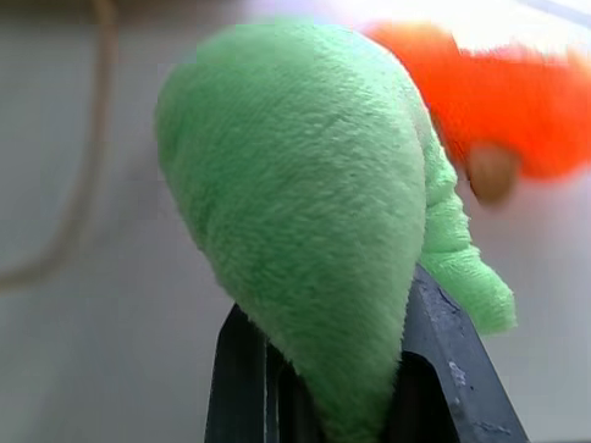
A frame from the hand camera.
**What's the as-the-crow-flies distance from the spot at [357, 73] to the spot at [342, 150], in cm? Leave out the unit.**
1.6

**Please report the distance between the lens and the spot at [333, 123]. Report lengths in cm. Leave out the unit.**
6.4

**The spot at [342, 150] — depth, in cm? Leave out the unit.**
6.2

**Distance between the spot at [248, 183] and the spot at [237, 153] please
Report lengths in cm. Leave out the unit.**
0.5

